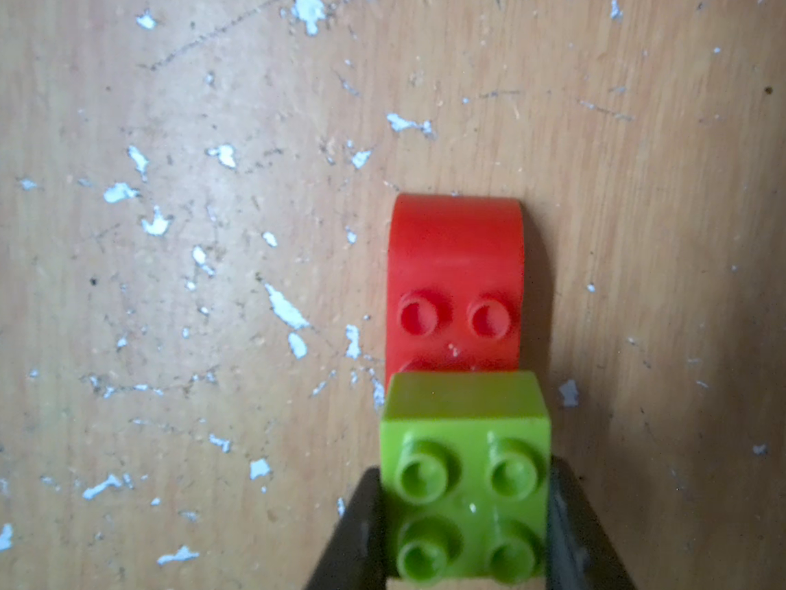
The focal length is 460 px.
(1) Quick sanity check: is the red brick at (454, 276) closer than 90 mm to the end effector tips? True or false?
Solution: true
(2) From the tips of the fingers, how far is it to the lime green brick at (466, 498)?
Solution: 12 mm
